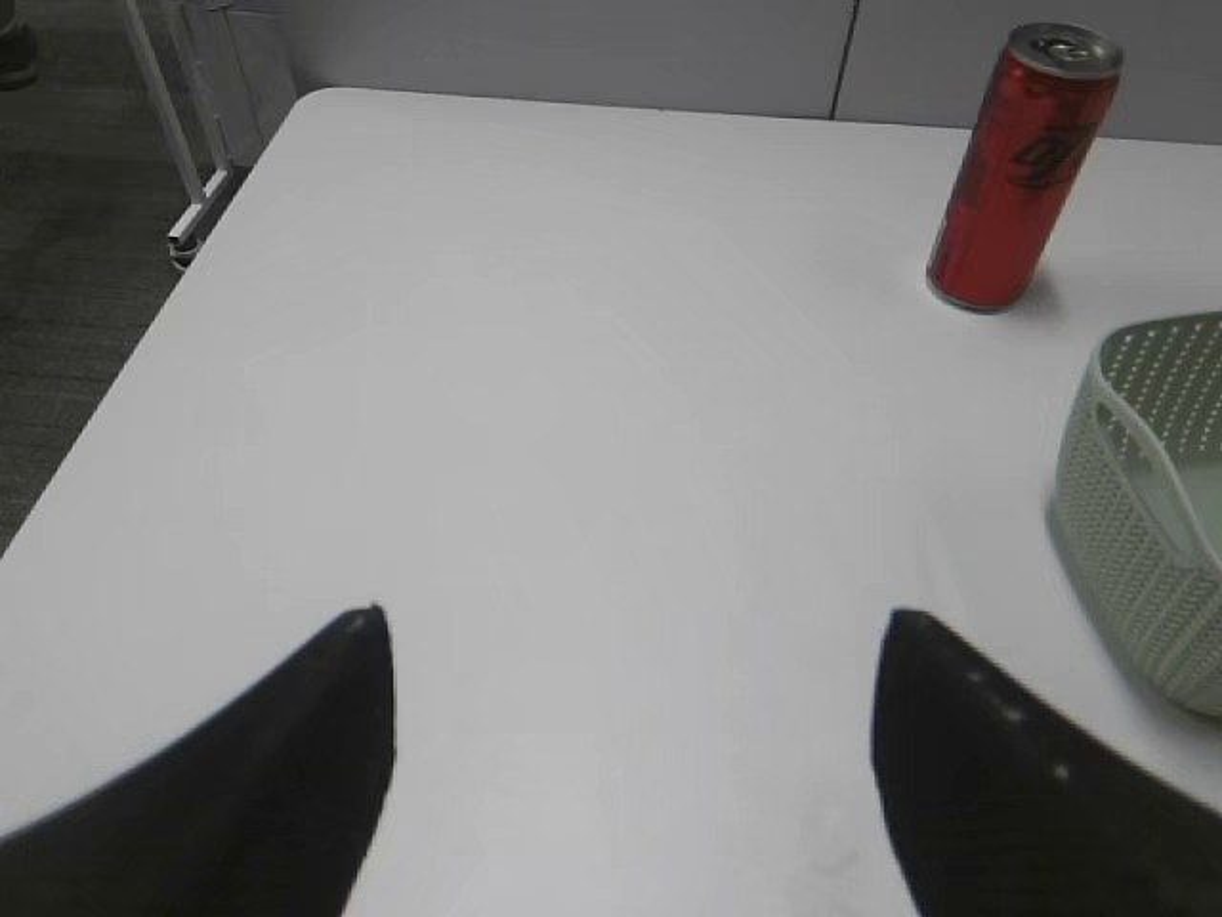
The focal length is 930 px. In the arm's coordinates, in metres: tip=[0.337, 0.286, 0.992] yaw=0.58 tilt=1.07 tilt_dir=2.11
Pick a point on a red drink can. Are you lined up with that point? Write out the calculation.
Red drink can: at (1054, 81)
Where the gripper would land, going straight down: below the image
Offset right in the image ≈ 0.205 m
Offset up in the image ≈ 0.352 m
Image right, in the arm's axes = (cos(yaw), sin(yaw)) = (cos(0.58), sin(0.58)) = (0.836, 0.548)
Image up, in the arm's axes = (-sin(yaw), cos(yaw)) = (-0.548, 0.836)
Move = offset right × image right + offset up × image up = 0.205 × (0.836, 0.548) + 0.352 × (-0.548, 0.836) = (-0.022, 0.407) m
Target = tip + move = (0.337, 0.286) + (-0.022, 0.407) = (0.315, 0.693) m
Distance to move = √((-0.022)² + 0.407²) = 0.408 m
Lined up (within 0.02 m)? 0.408 ≥ 0.02, so no
